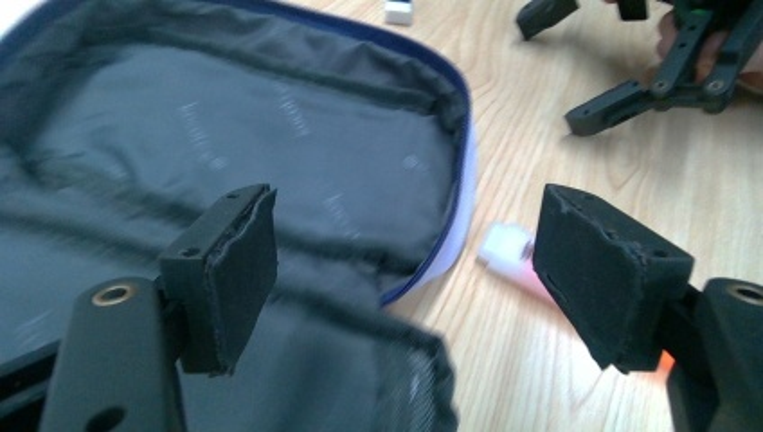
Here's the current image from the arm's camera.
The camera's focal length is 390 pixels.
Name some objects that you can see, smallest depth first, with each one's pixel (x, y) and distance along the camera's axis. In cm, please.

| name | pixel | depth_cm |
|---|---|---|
| pink marker | [506, 249] | 18.1 |
| dark gray fabric bag | [123, 121] | 19.4 |

